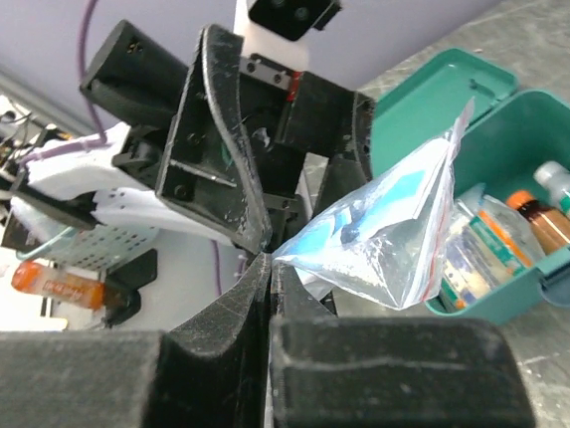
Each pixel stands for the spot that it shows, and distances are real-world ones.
Euclidean distance the spot at 110,108 to the spot at 457,185: 387mm.
estimated 3D distance, the spot at 439,25 to the spot at 98,242: 761mm.
camera-nearest of the spot at 110,199 and the spot at 425,231: The spot at 425,231.
